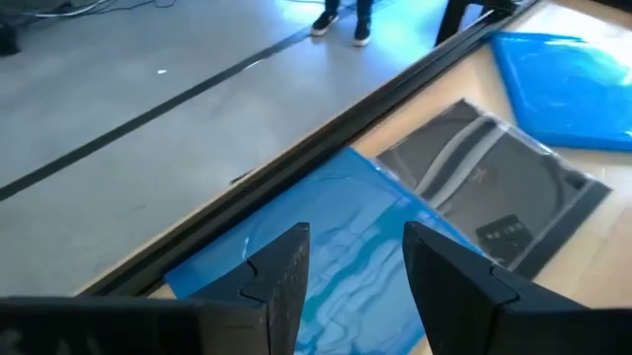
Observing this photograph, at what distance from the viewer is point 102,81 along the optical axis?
68.73 inches

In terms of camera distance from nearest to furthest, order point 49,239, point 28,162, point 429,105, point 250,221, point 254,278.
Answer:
point 254,278
point 250,221
point 429,105
point 49,239
point 28,162

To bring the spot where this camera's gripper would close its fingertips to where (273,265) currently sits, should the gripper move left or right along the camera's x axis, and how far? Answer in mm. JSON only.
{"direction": "left", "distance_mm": 21}

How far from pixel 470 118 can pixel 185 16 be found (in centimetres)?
239.9

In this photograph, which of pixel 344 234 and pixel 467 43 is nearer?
pixel 344 234

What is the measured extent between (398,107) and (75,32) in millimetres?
2582

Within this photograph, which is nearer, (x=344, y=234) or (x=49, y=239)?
(x=344, y=234)

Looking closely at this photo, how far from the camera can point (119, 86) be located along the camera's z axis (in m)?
1.715

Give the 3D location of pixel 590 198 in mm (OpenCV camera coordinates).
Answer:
(215, 14, 250)

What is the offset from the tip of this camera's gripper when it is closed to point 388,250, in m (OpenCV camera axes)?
(0.039, 0.029, 0.113)

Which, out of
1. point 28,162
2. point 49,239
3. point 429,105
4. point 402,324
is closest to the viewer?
point 402,324

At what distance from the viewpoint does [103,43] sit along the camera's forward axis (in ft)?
6.471

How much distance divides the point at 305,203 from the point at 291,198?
12mm

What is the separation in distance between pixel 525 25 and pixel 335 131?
31.4 centimetres

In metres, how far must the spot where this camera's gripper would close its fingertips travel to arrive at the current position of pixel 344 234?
0.122

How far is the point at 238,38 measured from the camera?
6.555 feet

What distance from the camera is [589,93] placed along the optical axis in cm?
31.7

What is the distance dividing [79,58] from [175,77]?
2.148ft

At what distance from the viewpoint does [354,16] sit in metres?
2.148

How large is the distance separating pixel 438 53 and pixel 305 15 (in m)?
2.098

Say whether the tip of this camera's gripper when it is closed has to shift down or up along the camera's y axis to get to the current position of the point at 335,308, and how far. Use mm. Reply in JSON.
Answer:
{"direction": "down", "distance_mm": 61}

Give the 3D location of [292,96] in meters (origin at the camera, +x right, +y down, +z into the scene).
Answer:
(-0.134, -0.441, 1.649)

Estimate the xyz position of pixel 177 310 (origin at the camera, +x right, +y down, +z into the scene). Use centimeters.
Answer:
(-1.6, 1.4, 3.5)

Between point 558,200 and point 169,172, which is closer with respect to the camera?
point 558,200

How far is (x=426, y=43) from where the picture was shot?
1935 millimetres

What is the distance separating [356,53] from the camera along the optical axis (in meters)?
1.877

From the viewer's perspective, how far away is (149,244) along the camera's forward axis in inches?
8.40
